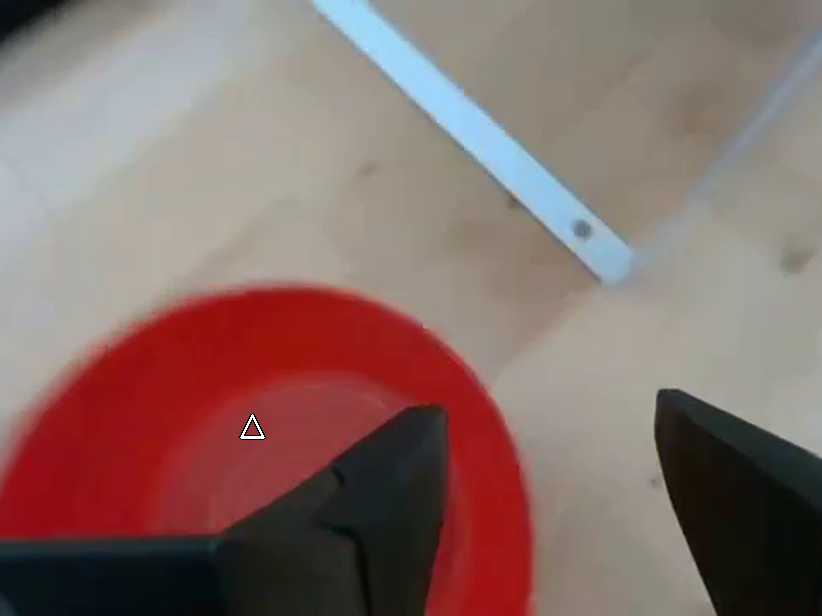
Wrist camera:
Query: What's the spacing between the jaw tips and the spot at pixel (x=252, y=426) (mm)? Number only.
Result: 90
